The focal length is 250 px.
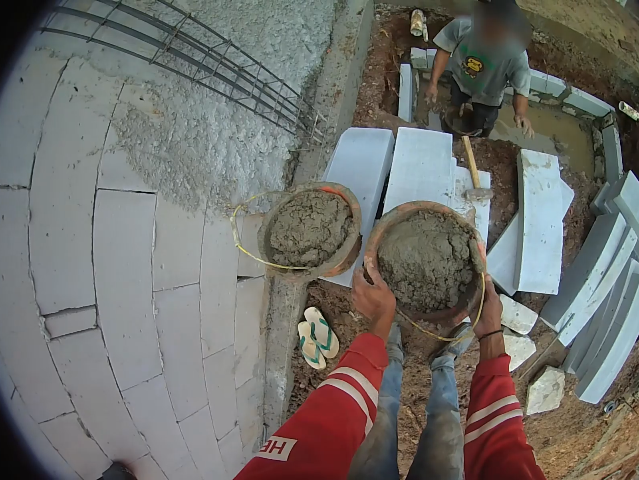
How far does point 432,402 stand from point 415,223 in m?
0.627

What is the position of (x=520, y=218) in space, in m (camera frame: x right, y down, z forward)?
(0.837, -0.094, 0.772)

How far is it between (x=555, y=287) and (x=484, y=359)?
2.117 feet

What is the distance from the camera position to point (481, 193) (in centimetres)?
77.6

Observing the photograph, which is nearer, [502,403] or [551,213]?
[502,403]

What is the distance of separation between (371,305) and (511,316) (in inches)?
26.28

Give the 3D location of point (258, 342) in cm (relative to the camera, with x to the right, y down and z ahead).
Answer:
(-35.3, 57.0, 127.1)

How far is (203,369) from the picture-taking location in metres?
0.885

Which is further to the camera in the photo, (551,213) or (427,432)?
(551,213)

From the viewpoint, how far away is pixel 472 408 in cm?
30.4

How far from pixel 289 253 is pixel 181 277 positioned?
1.322 ft

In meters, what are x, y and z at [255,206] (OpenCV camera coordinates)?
(-0.276, -0.141, 1.022)

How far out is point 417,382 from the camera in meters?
1.035

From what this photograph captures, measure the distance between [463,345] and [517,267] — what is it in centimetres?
42.3

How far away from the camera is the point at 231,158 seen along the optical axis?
0.808 metres

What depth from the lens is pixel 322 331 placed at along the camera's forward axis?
46.83 inches

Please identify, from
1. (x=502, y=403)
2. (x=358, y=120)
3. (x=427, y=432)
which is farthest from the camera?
(x=358, y=120)

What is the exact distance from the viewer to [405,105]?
156.7cm

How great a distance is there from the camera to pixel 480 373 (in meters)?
0.348

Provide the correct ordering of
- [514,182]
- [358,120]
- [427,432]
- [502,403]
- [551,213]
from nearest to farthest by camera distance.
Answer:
[502,403] < [427,432] < [551,213] < [514,182] < [358,120]

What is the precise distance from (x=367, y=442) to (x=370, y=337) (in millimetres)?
375

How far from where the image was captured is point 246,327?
3.718ft

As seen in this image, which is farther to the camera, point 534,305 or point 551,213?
point 534,305
